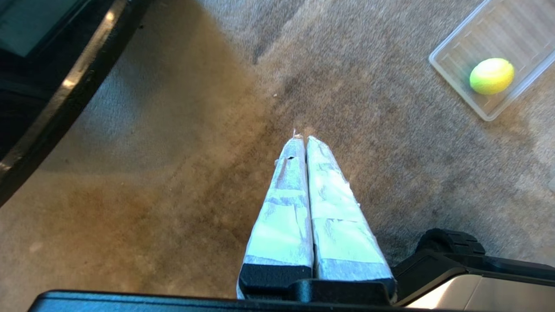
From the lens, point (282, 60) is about 55 centimeters away.
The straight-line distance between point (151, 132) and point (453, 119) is 61 centimeters.
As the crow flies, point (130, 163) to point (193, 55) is 25 centimeters.
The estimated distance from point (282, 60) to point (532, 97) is 52 centimeters.
